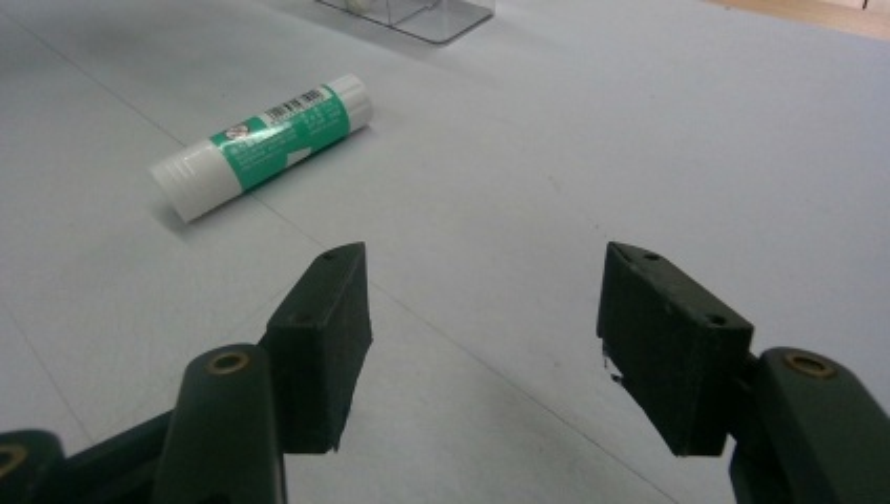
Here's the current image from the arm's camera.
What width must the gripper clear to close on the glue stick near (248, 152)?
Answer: Around 0.024 m.
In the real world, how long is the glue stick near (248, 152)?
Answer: Around 0.094 m.
